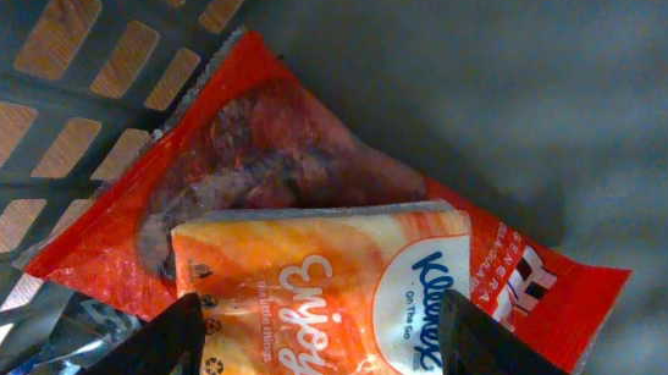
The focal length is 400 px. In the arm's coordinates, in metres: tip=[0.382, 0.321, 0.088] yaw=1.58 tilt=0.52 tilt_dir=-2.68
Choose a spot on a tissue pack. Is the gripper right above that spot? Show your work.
Tissue pack: at (323, 301)
Where the gripper would land: (319, 313)
Error right in the image ≈ 0.002 m
Error up in the image ≈ 0.004 m
Image right, in the arm's axes = (cos(yaw), sin(yaw)) = (cos(1.58), sin(1.58)) = (-0.009, 1.000)
Image up, in the arm's axes = (-sin(yaw), cos(yaw)) = (-1.000, -0.009)
Move = error right × image right + error up × image up = 0.002 × (-0.009, 1.000) + 0.004 × (-1.000, -0.009) = (-0.004, 0.002) m
Target = tip + move = (0.382, 0.321) + (-0.004, 0.002) = (0.378, 0.323) m
Distance to move = √((-0.004)² + 0.002²) = 0.004 m
Lined up (within 0.02 m)? 0.004 < 0.02, so yes
